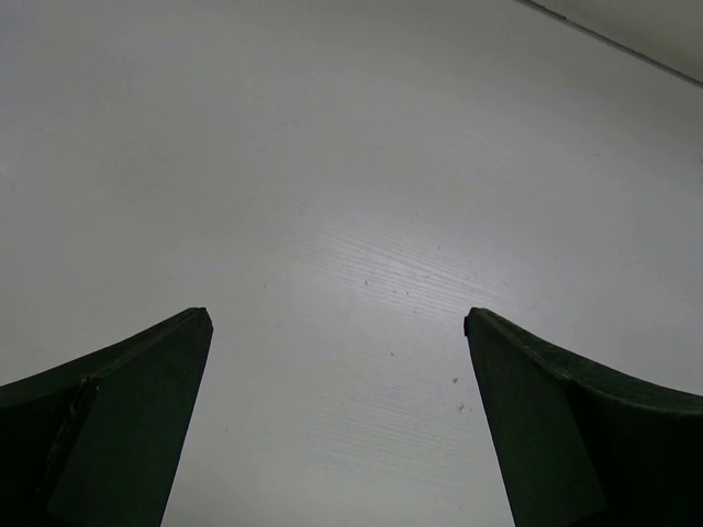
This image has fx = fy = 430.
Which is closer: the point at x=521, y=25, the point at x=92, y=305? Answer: Out of the point at x=521, y=25 and the point at x=92, y=305, closest to the camera is the point at x=92, y=305.
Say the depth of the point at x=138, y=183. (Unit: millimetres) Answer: The picture puts the point at x=138, y=183 at a depth of 388 mm.
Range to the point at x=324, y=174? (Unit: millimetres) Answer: From the viewpoint of this photo, the point at x=324, y=174 is 436 mm away.
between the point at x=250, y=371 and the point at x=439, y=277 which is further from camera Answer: For the point at x=250, y=371 versus the point at x=439, y=277, the deeper object is the point at x=439, y=277.
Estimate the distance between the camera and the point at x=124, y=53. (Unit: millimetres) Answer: Seen from the camera, the point at x=124, y=53 lies at a depth of 411 mm.
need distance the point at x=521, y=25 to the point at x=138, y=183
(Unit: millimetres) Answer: The straight-line distance between the point at x=521, y=25 and the point at x=138, y=183 is 503 mm.
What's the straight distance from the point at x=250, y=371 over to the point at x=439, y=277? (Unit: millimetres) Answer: A string stretched from the point at x=250, y=371 to the point at x=439, y=277 would measure 208 mm.
